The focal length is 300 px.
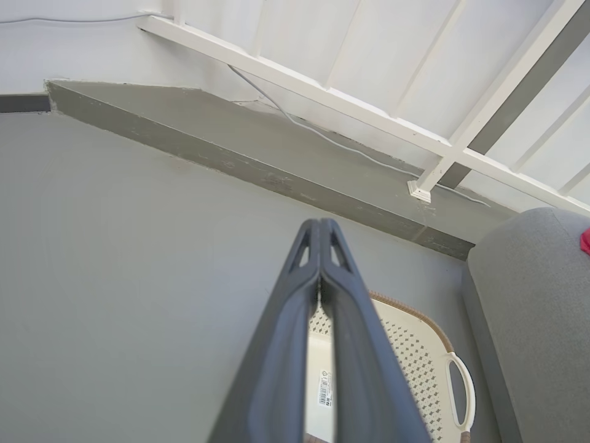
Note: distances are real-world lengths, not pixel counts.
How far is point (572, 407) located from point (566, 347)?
0.086 metres

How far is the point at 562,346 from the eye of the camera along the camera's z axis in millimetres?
446

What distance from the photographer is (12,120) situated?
27.13 inches

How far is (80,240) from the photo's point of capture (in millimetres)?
558

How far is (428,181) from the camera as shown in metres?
0.896

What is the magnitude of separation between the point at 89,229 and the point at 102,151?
0.239m

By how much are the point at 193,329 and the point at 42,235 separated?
0.321 meters

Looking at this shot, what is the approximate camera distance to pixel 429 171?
88.7 cm

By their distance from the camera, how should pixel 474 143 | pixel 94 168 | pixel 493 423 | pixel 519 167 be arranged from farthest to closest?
pixel 474 143, pixel 519 167, pixel 94 168, pixel 493 423

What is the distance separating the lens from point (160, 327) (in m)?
0.506

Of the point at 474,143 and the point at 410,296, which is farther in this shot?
the point at 474,143

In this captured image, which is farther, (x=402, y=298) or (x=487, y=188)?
(x=487, y=188)

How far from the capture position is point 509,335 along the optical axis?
1.777 ft

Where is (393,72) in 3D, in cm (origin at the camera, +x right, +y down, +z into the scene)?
(32.0, -48.4, 93.1)

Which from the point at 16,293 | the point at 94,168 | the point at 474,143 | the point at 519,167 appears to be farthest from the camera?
the point at 474,143

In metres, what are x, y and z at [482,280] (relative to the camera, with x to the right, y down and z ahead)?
(0.425, 0.134, 0.655)

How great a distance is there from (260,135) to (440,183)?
0.690 metres

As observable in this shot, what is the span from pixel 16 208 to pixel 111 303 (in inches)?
10.71

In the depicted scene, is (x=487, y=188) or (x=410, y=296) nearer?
(x=410, y=296)

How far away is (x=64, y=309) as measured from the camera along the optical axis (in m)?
0.474

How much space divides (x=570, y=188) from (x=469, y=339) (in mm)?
594

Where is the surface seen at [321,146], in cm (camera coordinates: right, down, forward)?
(8.7, -24.0, 93.6)

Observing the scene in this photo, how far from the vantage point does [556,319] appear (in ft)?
1.545
